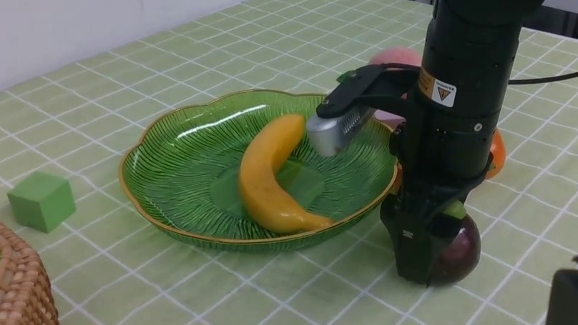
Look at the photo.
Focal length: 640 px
depth of the point at (13, 79) (cm): 82
the point at (481, 68) z distance from camera (cm): 38
the point at (491, 117) ↔ the point at (56, 148) distance (cm): 47
